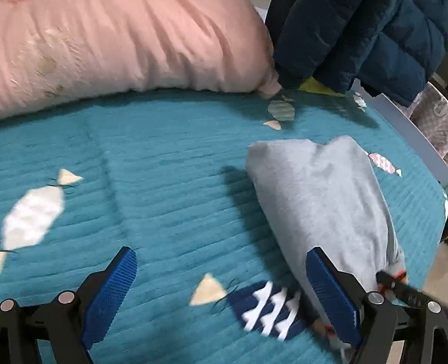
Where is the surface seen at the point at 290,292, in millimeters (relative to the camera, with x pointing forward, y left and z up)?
(245, -78, -127)

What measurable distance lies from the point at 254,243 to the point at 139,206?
5.55 inches

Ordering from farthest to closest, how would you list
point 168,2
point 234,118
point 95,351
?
point 234,118 → point 168,2 → point 95,351

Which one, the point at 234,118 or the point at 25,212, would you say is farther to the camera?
the point at 234,118

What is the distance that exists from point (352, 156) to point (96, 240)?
0.375m

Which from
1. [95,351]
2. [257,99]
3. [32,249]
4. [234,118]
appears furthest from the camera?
[257,99]

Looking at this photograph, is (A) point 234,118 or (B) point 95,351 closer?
(B) point 95,351

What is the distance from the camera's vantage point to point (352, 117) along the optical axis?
643 millimetres

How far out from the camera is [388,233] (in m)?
0.276

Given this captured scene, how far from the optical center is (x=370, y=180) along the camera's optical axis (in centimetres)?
31.5

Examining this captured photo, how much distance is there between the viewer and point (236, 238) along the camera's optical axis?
10.66 inches

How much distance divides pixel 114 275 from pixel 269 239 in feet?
0.742

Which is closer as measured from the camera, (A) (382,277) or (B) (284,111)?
(A) (382,277)

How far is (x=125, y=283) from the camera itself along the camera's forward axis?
0.094 m

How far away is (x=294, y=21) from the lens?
29.7cm

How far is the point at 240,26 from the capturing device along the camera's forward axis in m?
0.327

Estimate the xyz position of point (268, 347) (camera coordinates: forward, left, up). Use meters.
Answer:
(0.196, -0.047, -0.171)

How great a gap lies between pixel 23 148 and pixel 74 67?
14.1 centimetres

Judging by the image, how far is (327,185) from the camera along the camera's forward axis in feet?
0.913

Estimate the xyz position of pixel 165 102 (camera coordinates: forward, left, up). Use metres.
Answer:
(0.394, 0.105, 0.141)

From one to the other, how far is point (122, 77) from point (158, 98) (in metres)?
0.113

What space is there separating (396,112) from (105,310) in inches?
39.92

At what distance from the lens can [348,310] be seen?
6.6 centimetres
